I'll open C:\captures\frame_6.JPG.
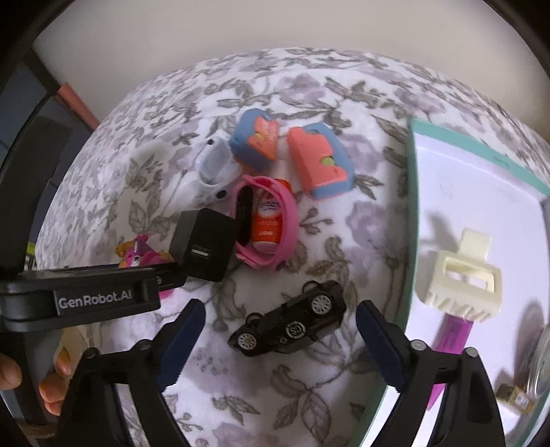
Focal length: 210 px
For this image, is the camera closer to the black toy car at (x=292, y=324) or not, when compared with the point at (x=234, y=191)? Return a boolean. true
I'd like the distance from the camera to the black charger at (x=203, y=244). approx. 12.2 cm
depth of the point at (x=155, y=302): approx. 8.2 cm
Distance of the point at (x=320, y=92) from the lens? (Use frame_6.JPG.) approx. 20.6 cm
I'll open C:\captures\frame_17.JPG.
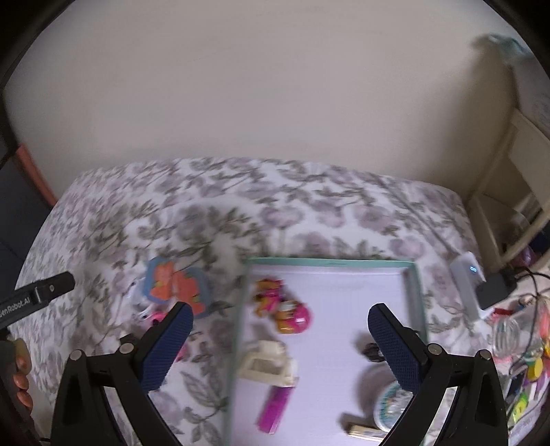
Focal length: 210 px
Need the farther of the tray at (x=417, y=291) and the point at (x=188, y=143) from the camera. the point at (x=188, y=143)
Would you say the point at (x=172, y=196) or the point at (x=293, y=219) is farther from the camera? the point at (x=172, y=196)
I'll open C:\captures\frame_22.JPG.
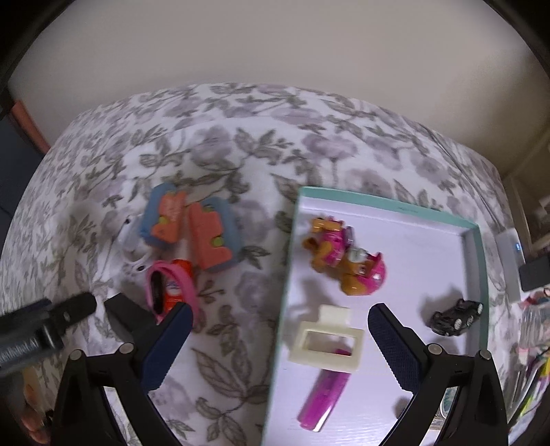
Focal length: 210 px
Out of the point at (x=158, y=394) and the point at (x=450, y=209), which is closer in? the point at (x=158, y=394)
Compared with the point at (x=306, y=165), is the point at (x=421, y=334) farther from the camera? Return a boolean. false
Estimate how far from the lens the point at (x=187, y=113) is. approx. 28.8 cm
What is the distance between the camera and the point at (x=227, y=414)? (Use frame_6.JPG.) approx. 11.5 cm
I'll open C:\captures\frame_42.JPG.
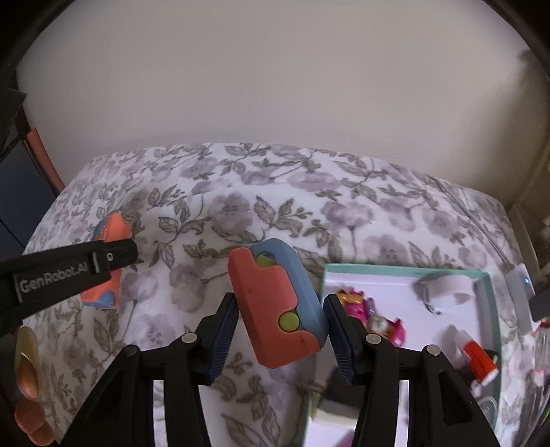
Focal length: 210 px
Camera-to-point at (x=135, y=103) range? approx. 37.0 cm
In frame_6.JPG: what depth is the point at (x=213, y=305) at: approx. 14.8 cm
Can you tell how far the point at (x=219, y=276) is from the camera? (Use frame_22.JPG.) approx. 18.8 cm
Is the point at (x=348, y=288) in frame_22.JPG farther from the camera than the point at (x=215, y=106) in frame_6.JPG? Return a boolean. false
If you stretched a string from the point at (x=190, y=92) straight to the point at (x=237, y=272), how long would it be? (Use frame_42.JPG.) approx. 43.6 cm
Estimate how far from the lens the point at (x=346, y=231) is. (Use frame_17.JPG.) approx. 31.8 cm
